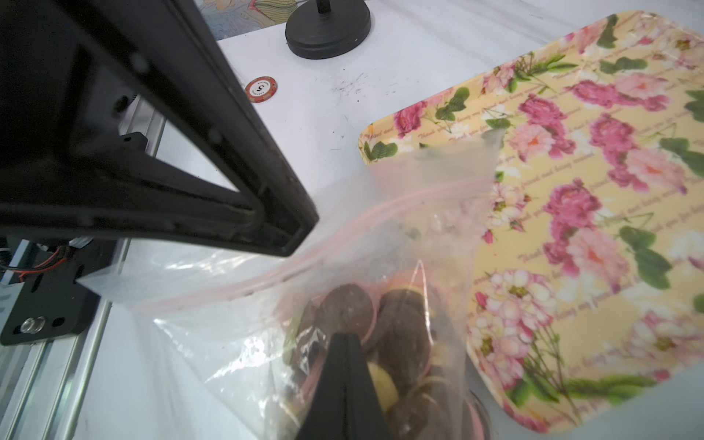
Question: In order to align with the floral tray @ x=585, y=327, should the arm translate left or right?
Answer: right

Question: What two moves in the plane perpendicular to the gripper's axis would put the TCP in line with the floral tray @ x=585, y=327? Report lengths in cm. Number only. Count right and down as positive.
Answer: 13.4, 2.8

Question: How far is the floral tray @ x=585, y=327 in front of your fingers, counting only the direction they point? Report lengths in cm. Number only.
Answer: 3.4

